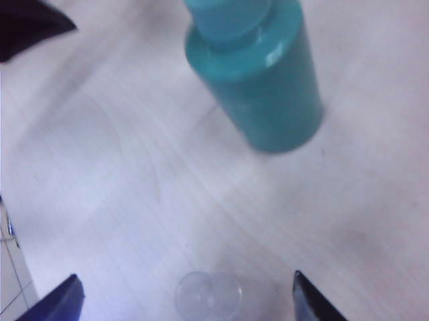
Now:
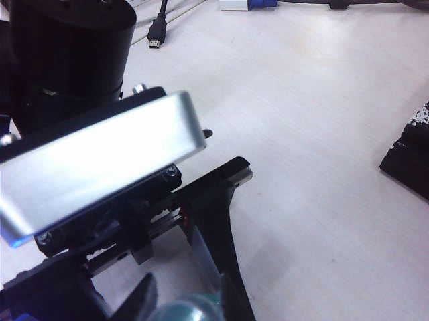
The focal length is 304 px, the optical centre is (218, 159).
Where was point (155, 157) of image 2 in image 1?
moved
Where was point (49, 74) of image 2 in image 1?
moved
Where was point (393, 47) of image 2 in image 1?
out of view
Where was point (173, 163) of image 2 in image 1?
moved
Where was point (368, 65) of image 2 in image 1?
out of view
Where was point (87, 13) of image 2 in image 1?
moved
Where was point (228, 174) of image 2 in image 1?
moved
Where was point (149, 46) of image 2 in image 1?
out of view
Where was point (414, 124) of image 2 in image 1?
out of view
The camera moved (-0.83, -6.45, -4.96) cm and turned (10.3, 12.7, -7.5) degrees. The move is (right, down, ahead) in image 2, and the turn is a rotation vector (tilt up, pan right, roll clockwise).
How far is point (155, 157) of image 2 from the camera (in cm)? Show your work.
In image 1: it moved, so can't triangulate
Depth ≈ 9.5 cm
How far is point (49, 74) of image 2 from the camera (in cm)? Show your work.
In image 1: it moved, so can't triangulate
Depth ≈ 15.3 cm
